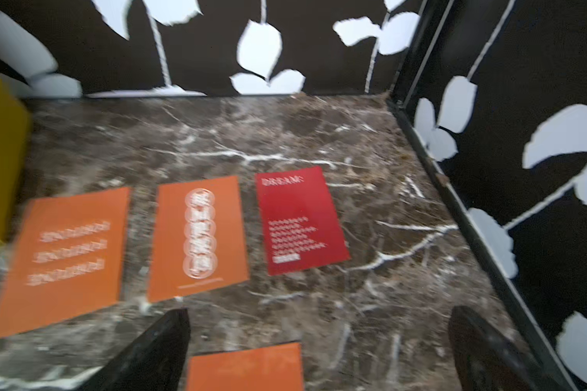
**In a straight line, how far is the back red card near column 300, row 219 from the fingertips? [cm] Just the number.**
24.8

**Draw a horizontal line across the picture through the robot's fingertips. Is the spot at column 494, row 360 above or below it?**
below

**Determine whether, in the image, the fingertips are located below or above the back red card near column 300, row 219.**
below

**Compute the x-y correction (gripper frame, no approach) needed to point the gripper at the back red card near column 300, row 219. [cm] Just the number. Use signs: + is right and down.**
[-2.0, 11.7]

